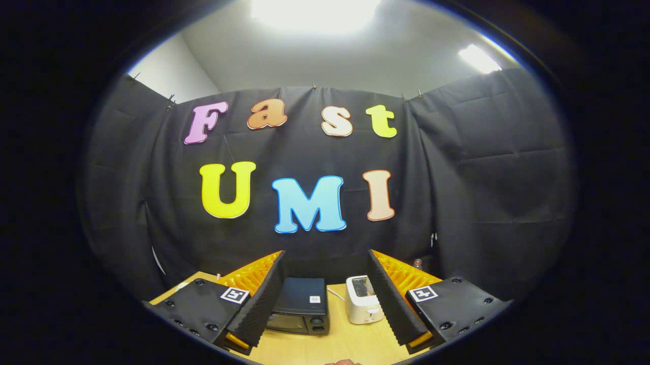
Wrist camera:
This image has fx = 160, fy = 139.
<question>Distance, the white pop-up toaster at pixel (361, 301) to the red cap at pixel (417, 262)? In inches, please. Roughly is fine.</question>
<answer>12 inches</answer>
<question>How much farther from the camera is the red cap at pixel (417, 262) than the white pop-up toaster at pixel (361, 301)? In inches, please. Roughly is fine.</question>
<answer>6 inches</answer>
<question>Which one's further back, the point at (344, 158) or the point at (359, 303)?</question>
<answer>The point at (344, 158)</answer>
<question>How far from the point at (428, 121) is the point at (261, 234)? In inches, please. Roughly is fine.</question>
<answer>49 inches</answer>
<question>What's the distance from my viewpoint to the point at (261, 234)? In inches, please. Roughly is fine.</question>
<answer>28 inches</answer>
<question>Measure how far the point at (209, 158) and the point at (344, 158) are from each other. In inches, please. Roughly is fine.</question>
<answer>29 inches</answer>
<question>Is the point at (335, 190) more than 50 inches from where the picture was taken? Reply YES or NO.</question>
<answer>NO</answer>
<question>What distance is the point at (261, 179) from the camera at? In inches, please. Roughly is fine.</question>
<answer>29 inches</answer>
